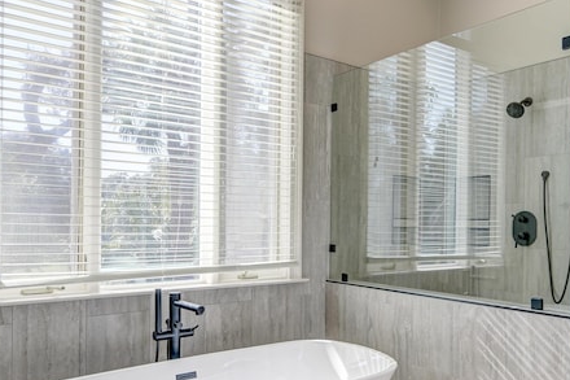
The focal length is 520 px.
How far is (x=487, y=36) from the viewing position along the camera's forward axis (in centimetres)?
259

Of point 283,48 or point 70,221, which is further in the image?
point 283,48

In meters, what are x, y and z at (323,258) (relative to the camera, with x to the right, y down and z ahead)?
(0.24, 0.43, 3.24)

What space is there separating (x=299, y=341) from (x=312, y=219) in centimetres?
79

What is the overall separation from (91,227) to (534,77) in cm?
219

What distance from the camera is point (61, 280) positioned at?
91.5 inches

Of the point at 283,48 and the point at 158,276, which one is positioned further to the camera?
the point at 283,48

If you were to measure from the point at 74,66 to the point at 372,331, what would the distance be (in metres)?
2.06

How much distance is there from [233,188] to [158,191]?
16.8 inches

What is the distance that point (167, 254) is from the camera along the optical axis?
8.64 ft

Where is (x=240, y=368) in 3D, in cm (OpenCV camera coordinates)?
(-22, 87, 251)

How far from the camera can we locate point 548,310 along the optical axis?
7.05ft

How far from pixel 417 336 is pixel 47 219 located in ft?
6.18

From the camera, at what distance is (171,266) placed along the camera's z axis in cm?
264

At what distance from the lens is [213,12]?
2827 millimetres

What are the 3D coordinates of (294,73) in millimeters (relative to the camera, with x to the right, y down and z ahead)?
(61, -690, 3120)

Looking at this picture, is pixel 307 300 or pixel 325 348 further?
pixel 307 300

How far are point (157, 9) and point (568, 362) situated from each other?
2466 mm

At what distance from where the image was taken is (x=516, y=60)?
2511 millimetres

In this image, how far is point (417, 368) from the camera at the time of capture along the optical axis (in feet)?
8.73

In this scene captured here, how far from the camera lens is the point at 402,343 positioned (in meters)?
2.76
